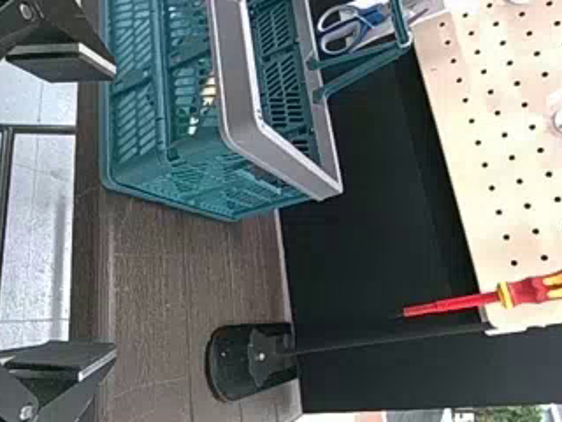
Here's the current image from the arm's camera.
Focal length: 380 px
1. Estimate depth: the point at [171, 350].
Roughly 35.5 cm.
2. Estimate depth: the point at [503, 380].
Roughly 42.7 cm.
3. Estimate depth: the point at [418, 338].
Roughly 47.0 cm.
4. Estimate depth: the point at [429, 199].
Roughly 49.0 cm.
